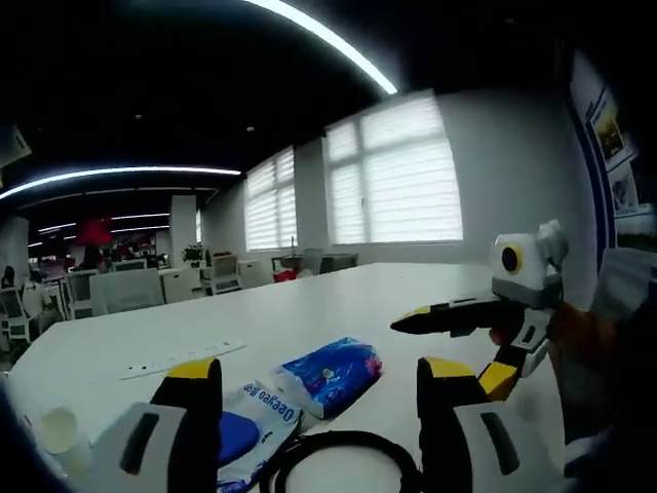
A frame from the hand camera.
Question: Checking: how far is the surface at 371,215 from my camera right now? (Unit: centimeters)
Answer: 245.1

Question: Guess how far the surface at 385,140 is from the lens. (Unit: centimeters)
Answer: 218.9

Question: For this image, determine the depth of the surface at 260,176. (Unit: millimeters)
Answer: 3925

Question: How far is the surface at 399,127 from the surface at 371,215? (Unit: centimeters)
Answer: 111.5

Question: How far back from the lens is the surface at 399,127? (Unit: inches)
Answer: 80.1

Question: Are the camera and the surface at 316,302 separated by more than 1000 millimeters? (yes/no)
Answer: No.

